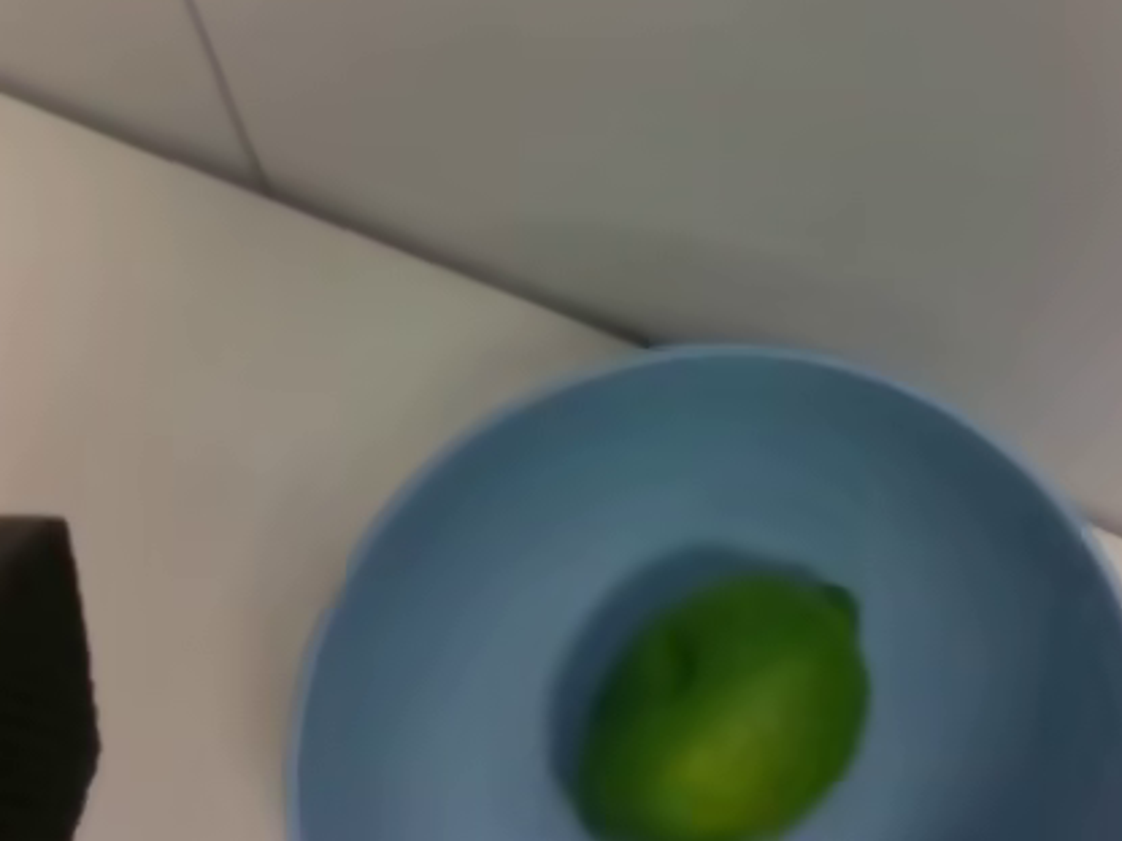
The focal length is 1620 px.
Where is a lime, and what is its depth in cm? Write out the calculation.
Position in the image: (731, 712)
Edge pixels: (600, 687), (855, 746)
Apparent size = √((855 − 600)² + (746 − 687)²) = 262 px
Physical size ≈ 6.2 cm
Distance = focal length × physical size / apparent size = 1620 × 6.2 / 262 = 38.3 cm
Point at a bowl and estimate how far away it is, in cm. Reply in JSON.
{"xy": [671, 469], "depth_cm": 42.2}
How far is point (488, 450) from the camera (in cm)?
40.5
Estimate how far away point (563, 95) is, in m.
0.407
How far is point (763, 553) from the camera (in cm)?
42.7
